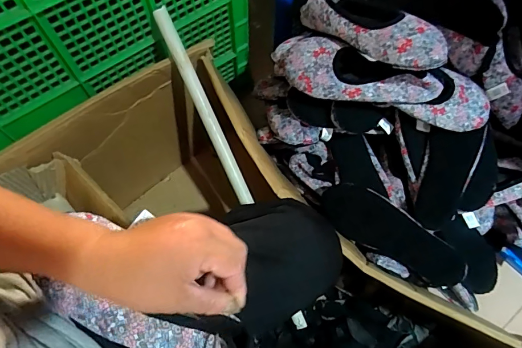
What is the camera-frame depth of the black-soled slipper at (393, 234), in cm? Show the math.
Opposite edges: (322, 193), (465, 275)
Actual span across the line of sight ≈ 28.6 cm
Span in the image = √((465 − 322)² + (275 − 193)²) = 165 px
Focal length ≈ 380 px
Distance = focal length × actual span / span in the image = 380 × 28.6 / 165 = 65.9 cm
